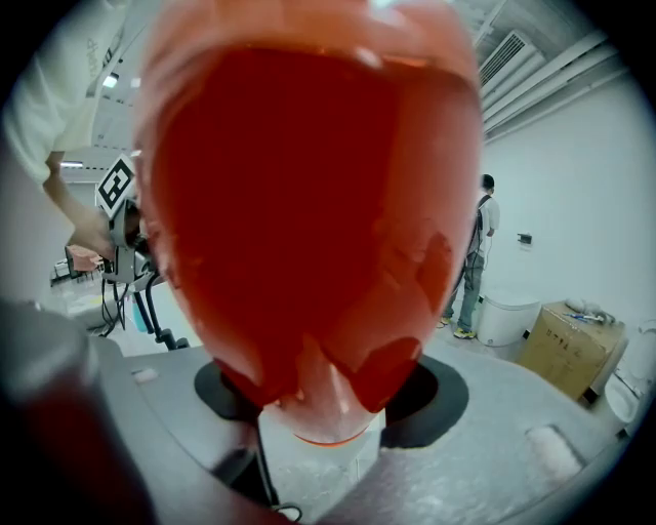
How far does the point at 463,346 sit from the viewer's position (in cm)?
82.4
